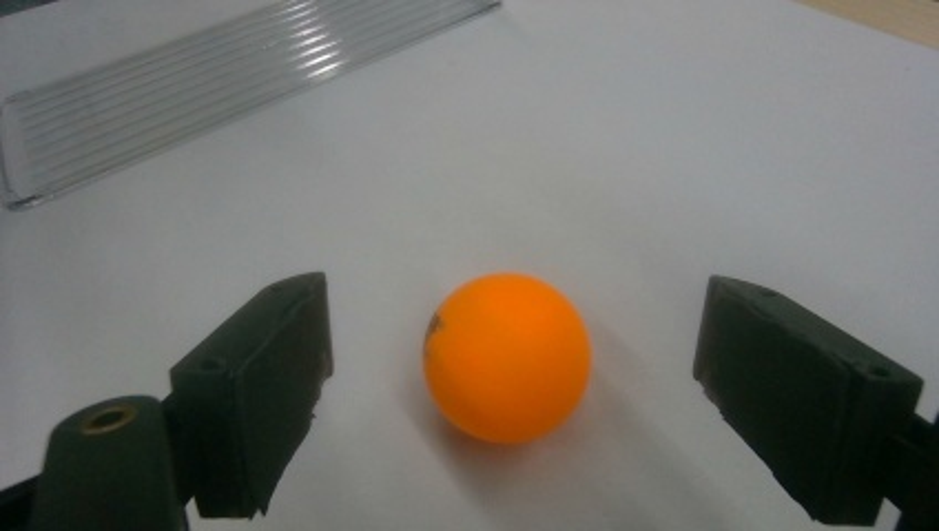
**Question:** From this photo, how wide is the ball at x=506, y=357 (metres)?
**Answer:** 0.037 m

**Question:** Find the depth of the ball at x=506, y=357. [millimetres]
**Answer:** 101 mm

